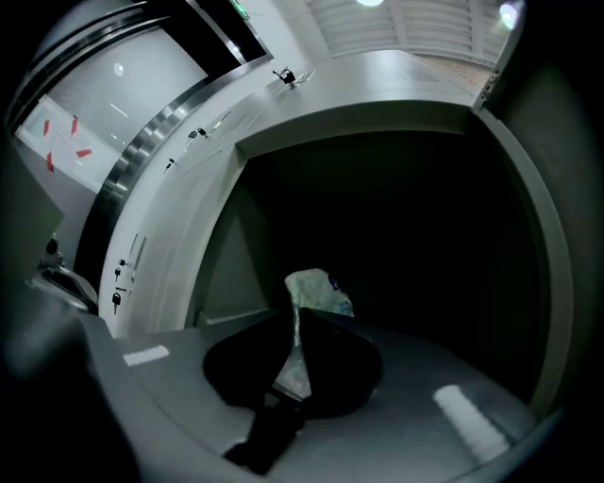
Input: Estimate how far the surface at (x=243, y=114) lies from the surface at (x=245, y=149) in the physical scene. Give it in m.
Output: 0.169
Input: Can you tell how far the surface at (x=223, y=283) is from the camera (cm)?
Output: 17.9
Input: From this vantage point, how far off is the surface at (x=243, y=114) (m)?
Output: 0.225
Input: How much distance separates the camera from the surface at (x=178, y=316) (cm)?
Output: 10.4
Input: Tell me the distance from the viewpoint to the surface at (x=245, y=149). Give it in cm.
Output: 15.5
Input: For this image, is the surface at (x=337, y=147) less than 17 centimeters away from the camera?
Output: yes
